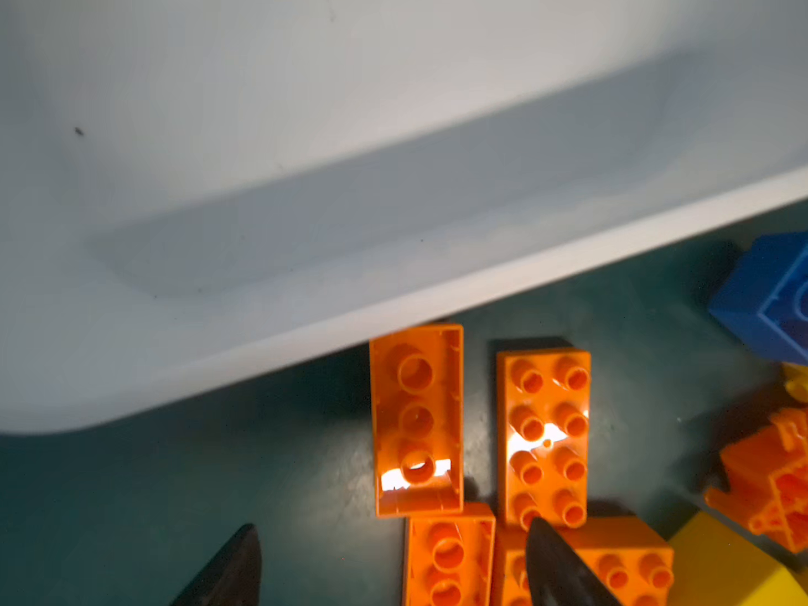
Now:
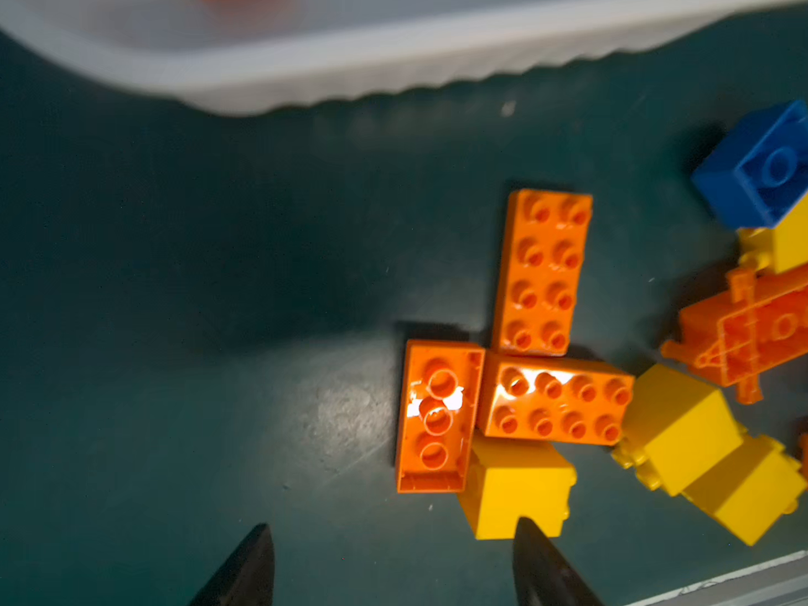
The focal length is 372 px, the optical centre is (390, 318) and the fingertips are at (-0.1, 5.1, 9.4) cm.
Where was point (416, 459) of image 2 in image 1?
out of view
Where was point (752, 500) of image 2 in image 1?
out of view
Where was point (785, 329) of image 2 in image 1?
out of view
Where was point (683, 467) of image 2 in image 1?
out of view
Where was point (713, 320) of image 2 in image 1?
[763, 475]
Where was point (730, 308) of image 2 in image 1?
[782, 459]
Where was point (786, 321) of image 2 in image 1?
out of view
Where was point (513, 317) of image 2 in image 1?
[518, 490]
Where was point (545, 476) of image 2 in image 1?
out of view
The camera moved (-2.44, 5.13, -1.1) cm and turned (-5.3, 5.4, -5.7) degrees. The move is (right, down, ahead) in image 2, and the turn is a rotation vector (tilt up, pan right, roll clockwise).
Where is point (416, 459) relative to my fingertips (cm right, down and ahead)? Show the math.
Same point in image 1: out of view, so can't triangulate
Depth by eye ~ 17.0 cm
Right of the camera ~ 1.2 cm
Down from the camera ~ 6.0 cm
From the fingertips = (right, down, depth) - fingertips = (1.2, 6.0, 17.0) - (-0.1, 5.1, 9.4) = (1.3, 0.9, 7.6) cm
Between the fingers? no
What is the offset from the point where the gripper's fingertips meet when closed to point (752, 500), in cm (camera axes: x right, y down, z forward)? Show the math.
Same point in image 1: out of view, so can't triangulate
Depth by eye ~ 17.5 cm
Right of the camera ~ 17.1 cm
Down from the camera ~ 7.9 cm
From the fingertips = (right, down, depth) - fingertips = (17.1, 7.9, 17.5) - (-0.1, 5.1, 9.4) = (17.2, 2.8, 8.1) cm
Between the fingers? no
